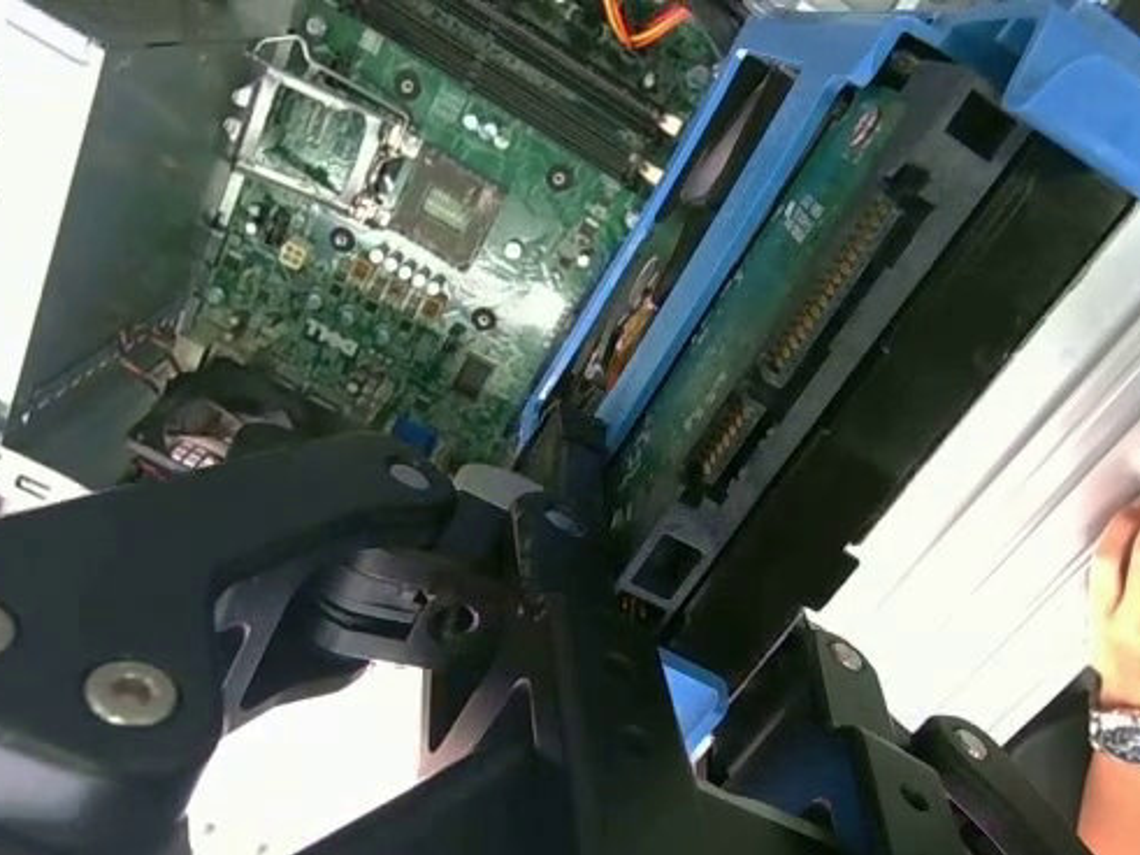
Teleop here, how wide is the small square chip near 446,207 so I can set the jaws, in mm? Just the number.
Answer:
41
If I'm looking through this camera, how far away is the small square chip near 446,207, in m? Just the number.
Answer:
0.419
